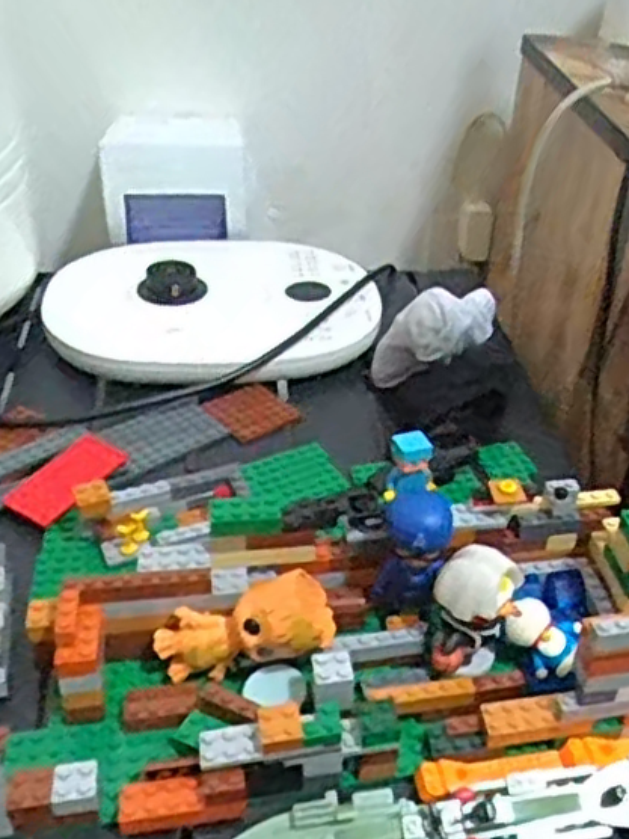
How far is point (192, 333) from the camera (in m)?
0.665
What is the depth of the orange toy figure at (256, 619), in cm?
41.6
